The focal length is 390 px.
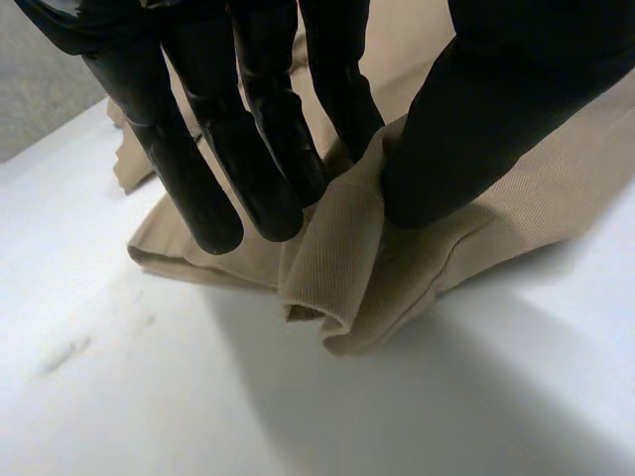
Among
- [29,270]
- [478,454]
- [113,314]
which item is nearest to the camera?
[478,454]

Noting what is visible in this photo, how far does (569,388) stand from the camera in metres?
0.135

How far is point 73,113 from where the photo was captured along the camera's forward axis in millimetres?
628

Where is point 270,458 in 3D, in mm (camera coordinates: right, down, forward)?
(-19, 85, 151)

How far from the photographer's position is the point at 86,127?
0.549 meters

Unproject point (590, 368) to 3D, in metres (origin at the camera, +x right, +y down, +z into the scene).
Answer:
(0.096, 0.045, 0.136)

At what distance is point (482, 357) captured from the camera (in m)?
0.149

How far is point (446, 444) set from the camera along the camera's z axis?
0.135 meters

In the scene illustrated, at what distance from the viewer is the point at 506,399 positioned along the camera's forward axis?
0.453 feet

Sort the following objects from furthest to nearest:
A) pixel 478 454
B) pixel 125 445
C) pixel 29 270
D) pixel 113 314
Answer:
pixel 29 270 → pixel 113 314 → pixel 125 445 → pixel 478 454

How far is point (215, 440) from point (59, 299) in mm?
172

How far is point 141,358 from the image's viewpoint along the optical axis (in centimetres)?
20.5

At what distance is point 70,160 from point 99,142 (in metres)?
0.040

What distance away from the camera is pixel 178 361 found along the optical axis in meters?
0.195

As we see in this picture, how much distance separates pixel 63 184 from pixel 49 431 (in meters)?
0.304

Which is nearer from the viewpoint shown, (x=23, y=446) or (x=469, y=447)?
(x=469, y=447)

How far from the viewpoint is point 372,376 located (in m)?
0.157

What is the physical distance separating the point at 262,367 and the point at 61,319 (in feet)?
0.519

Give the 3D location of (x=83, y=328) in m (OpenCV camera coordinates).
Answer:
(-0.144, 0.054, 0.236)

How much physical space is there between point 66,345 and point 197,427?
0.389ft

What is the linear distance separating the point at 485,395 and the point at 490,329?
26 mm

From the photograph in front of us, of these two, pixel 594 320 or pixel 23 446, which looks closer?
pixel 594 320
